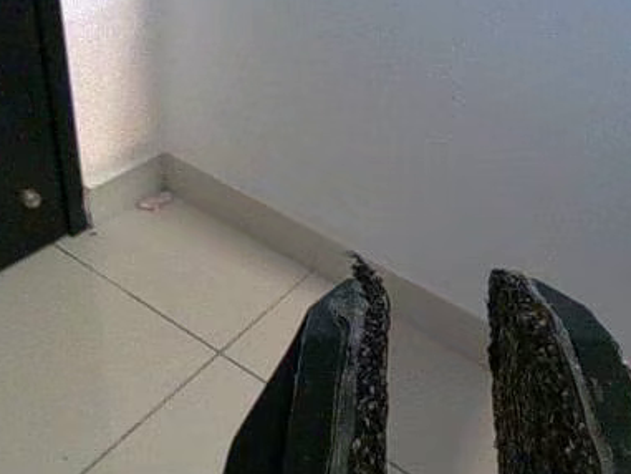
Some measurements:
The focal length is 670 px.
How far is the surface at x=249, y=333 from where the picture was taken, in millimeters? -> 1079 mm
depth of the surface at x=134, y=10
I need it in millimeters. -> 1085 mm
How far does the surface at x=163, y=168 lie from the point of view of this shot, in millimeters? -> 1278 mm
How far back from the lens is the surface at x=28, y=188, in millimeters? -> 1069 mm
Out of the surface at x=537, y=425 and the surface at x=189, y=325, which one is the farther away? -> the surface at x=189, y=325
